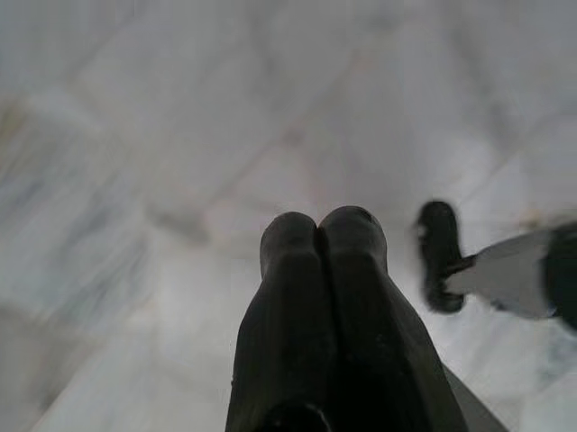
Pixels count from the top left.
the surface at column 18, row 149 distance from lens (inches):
24
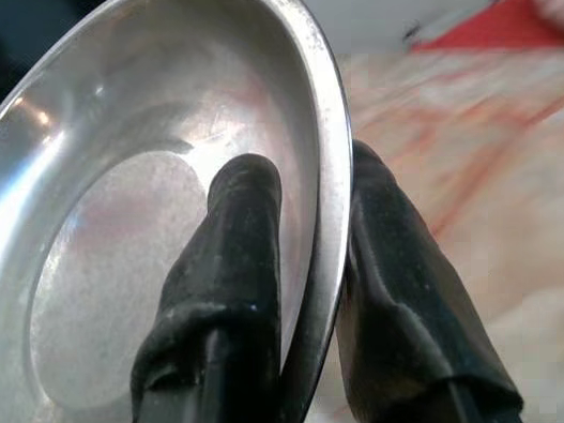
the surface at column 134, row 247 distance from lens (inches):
6
